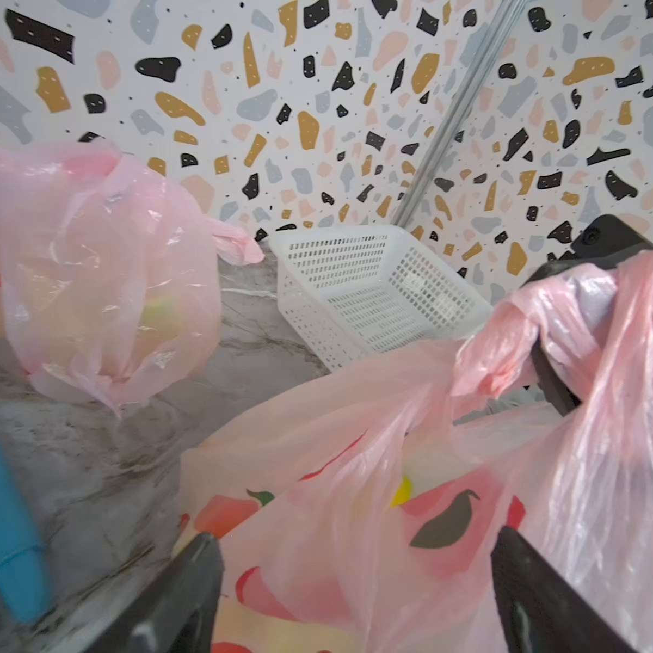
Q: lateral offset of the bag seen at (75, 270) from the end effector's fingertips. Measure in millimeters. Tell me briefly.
Probably 198 millimeters to the left.
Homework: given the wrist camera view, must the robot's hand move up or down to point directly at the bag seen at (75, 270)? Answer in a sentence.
It has to go up to point at the bag seen at (75, 270).
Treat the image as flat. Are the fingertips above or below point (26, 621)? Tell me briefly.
In the image, the fingertips are above point (26, 621).
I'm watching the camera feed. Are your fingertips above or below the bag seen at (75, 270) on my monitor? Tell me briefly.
In the camera image, the fingertips are below the bag seen at (75, 270).
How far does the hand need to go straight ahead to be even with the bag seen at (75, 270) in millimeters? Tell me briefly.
Roughly 188 millimeters.
